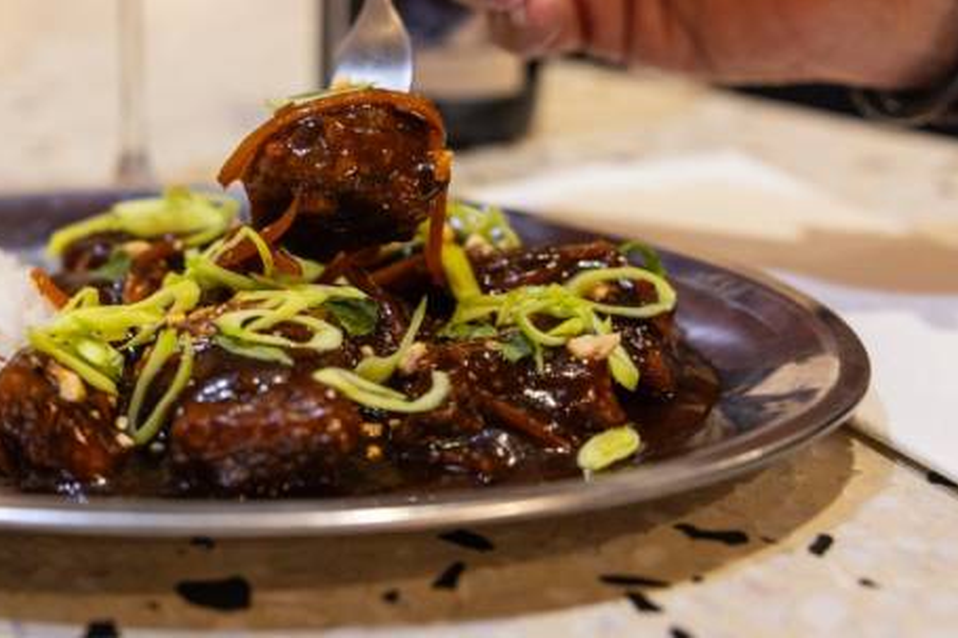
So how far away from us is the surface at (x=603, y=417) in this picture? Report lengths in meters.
0.458 m
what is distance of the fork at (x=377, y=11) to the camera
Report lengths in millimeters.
580 mm
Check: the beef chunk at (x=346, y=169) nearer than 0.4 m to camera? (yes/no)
no
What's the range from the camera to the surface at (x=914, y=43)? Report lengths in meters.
0.644 m
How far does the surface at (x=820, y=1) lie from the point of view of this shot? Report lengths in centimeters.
65.7 cm
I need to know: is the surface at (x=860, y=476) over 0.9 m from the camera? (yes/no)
no
